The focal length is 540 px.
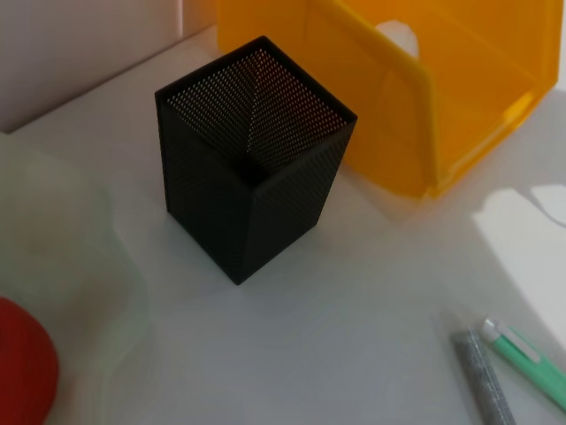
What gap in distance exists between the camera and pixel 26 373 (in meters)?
0.244

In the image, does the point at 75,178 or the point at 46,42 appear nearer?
the point at 75,178

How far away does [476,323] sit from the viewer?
1.115 ft

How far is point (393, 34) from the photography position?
39.9 centimetres

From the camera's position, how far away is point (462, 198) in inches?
15.34

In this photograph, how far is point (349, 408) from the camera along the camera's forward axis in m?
0.303

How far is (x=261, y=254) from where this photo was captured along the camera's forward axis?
31.7cm

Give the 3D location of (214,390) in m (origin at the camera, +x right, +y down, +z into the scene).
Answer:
(-0.034, 0.097, 0.298)

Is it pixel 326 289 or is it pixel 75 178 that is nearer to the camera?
pixel 75 178

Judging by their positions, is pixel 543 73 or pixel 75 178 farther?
pixel 543 73

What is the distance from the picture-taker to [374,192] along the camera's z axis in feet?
1.254

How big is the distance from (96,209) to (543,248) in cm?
29.5

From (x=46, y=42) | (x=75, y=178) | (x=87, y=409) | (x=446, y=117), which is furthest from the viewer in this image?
(x=446, y=117)

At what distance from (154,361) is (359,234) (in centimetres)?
15.4

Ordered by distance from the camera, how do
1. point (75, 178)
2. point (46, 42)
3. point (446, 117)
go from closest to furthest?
point (75, 178) → point (46, 42) → point (446, 117)

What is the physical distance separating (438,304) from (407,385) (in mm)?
58

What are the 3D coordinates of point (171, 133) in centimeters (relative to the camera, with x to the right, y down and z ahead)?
(-5.2, -4.0, 26.6)

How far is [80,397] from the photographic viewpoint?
0.868ft

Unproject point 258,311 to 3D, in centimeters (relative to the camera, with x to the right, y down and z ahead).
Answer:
(-1.1, 5.8, 32.4)

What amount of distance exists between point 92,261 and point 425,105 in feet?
0.650

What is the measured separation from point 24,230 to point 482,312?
0.926 ft

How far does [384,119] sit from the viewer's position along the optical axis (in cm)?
32.7

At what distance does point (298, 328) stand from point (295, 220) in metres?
0.065
